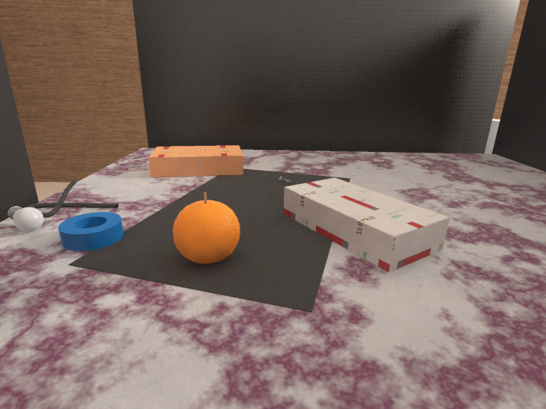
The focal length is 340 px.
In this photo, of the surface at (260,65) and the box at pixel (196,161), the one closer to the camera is the box at pixel (196,161).
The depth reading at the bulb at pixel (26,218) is 0.380 metres.
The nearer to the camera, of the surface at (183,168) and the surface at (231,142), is the surface at (183,168).
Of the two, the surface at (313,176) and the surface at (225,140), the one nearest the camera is the surface at (313,176).
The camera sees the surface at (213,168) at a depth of 0.620 metres.
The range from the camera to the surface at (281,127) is 0.914 metres.
